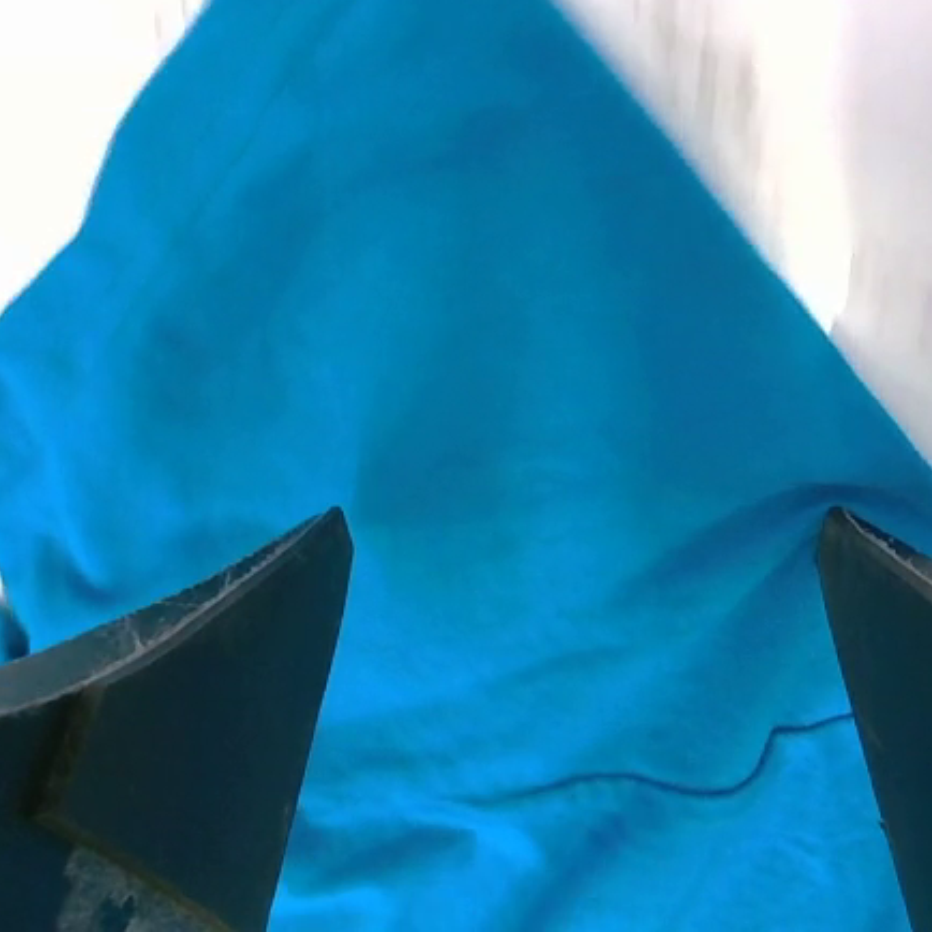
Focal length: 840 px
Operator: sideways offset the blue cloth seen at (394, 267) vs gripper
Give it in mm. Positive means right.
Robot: -32
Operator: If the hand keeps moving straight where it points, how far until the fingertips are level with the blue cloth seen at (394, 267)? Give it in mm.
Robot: 34
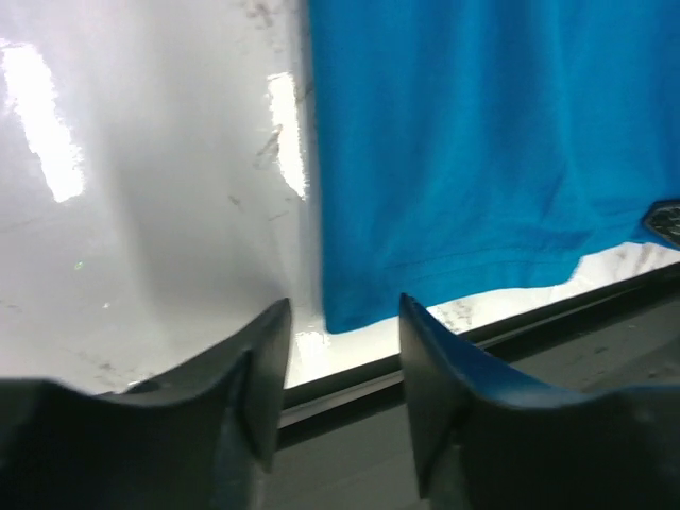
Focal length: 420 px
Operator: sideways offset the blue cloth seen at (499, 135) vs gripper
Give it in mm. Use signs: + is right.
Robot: +61
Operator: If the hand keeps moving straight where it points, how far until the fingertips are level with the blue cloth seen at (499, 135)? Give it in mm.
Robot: 56
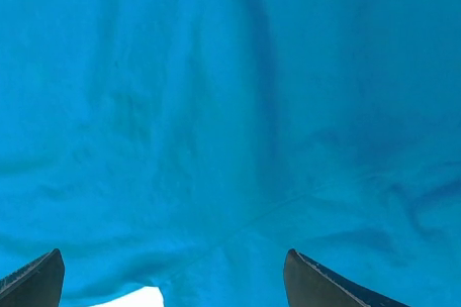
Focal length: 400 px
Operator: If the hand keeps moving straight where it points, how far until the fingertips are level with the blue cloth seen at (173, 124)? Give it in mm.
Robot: 112
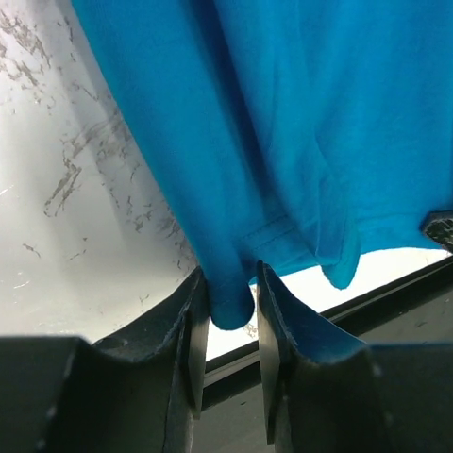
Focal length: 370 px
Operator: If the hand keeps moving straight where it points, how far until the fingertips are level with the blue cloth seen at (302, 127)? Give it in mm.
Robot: 34
